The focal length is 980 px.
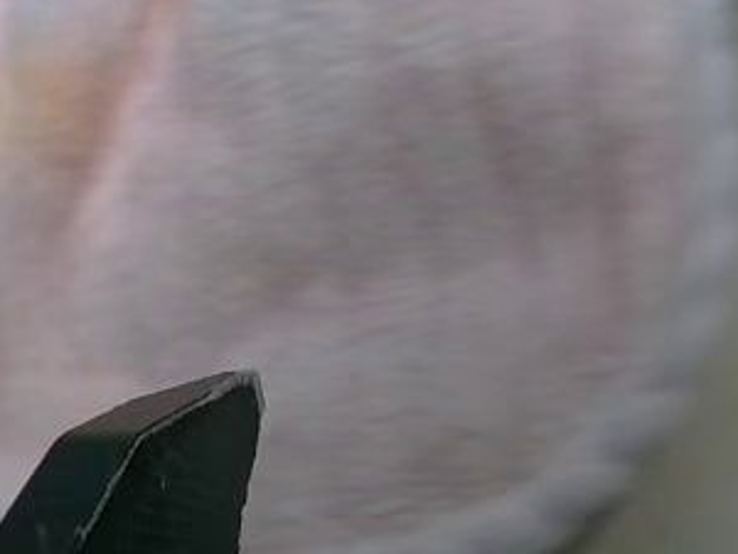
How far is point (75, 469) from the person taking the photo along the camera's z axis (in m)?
0.074

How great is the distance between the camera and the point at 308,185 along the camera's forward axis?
11.8cm

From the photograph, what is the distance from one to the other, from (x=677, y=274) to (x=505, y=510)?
3.2 cm

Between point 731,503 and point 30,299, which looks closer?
point 731,503

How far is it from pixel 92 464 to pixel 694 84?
7.3cm

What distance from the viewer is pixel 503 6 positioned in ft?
0.351

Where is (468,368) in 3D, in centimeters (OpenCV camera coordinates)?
(1.1, 1.0, 11.0)

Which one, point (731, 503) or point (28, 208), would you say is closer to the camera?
point (731, 503)

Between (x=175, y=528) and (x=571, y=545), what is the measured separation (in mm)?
43

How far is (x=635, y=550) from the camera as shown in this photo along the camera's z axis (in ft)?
0.324

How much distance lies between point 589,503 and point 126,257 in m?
0.069

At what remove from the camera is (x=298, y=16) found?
0.117 m

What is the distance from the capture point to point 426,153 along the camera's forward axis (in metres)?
0.111

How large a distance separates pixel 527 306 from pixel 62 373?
0.219 ft

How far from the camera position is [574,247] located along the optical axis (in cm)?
10.6

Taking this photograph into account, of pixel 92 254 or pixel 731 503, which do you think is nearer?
pixel 731 503

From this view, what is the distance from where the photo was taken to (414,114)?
0.110 m

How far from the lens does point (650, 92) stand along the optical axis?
0.349ft

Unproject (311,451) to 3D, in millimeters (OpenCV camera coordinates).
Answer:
(-7, 21, 119)

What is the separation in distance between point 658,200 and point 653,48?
1.8 cm

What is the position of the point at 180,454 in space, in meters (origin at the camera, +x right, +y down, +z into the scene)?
(-0.016, 0.015, 0.084)
